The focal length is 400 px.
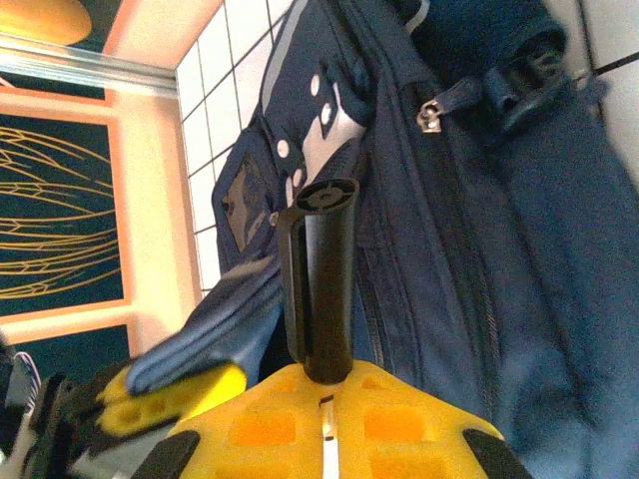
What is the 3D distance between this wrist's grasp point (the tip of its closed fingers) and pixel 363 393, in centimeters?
2.0

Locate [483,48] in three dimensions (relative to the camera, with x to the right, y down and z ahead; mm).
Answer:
(86, -102, 205)

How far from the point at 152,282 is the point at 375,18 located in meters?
0.608

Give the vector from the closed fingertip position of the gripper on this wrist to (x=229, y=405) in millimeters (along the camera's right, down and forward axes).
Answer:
(-18, -5, -22)

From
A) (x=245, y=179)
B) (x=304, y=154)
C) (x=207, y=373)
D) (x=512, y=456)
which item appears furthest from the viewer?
(x=245, y=179)

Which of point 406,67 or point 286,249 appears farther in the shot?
point 406,67

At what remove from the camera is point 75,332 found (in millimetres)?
627

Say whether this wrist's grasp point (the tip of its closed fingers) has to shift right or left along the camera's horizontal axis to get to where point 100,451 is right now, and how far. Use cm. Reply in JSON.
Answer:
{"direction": "left", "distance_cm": 9.3}

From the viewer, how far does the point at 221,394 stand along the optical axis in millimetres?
185

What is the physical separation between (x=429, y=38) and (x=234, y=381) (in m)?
0.220

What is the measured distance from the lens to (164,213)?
2.379ft

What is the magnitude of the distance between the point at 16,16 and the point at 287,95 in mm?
496

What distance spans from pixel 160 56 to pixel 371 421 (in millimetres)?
759

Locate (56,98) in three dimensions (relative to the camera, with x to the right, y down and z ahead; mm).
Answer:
(-435, -241, 646)

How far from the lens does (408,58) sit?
0.215 metres

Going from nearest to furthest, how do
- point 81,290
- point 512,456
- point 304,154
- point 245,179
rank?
point 512,456 < point 304,154 < point 245,179 < point 81,290

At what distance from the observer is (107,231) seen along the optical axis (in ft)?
2.199

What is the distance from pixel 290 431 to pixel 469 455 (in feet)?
0.100

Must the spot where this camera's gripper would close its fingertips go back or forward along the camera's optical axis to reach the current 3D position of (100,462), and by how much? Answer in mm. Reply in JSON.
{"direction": "forward", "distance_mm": 68}

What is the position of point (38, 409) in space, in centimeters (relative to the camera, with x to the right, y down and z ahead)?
(-14.1, 8.3, 19.6)

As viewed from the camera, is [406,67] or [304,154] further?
[304,154]

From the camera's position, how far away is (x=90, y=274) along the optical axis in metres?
0.648

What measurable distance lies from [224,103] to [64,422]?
0.482m

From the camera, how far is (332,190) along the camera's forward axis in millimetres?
75

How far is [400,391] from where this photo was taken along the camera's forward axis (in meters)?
0.076

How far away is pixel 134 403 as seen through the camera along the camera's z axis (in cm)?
18.1
